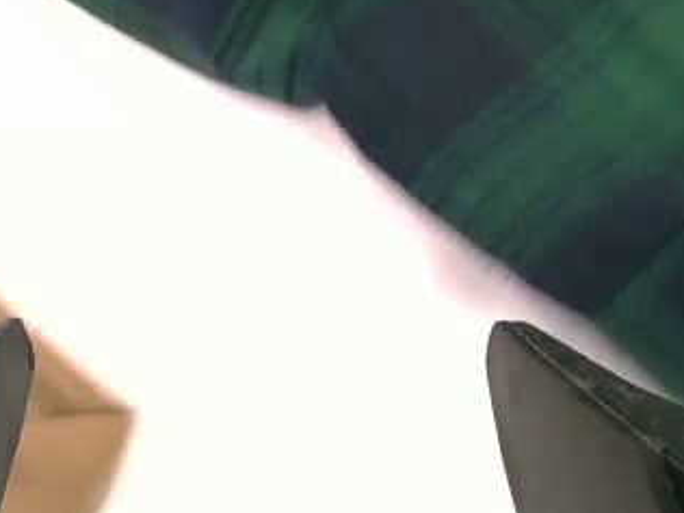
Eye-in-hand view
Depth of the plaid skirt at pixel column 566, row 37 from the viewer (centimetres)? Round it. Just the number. 24
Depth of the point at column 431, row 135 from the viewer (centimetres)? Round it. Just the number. 25
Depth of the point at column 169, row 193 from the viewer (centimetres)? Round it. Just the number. 29
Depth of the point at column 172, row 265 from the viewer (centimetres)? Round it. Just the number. 29
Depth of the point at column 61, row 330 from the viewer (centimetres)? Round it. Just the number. 30
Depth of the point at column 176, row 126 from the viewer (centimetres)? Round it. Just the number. 29
